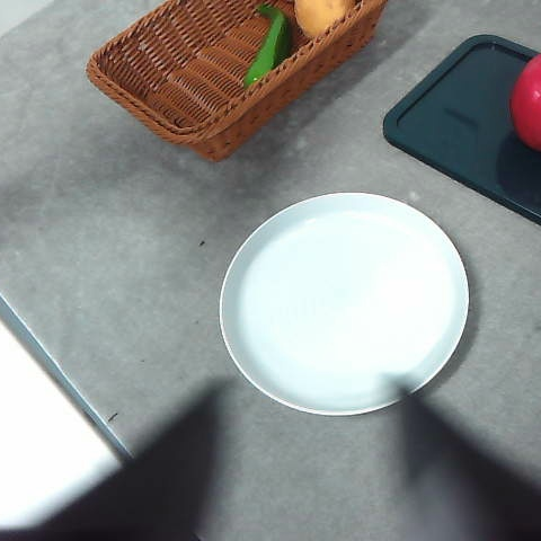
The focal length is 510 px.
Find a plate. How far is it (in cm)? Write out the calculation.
Location: (344, 300)
Edge pixels: (219, 304), (469, 304)
Apparent span = 469 - 219 = 250 px
True span: about 18.5 cm
Distance = focal length * true span / apparent span = 510 * 18.5 / 250 = 37.7 cm
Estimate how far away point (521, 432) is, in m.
0.326
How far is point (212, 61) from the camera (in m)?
0.565
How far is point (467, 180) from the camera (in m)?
0.425
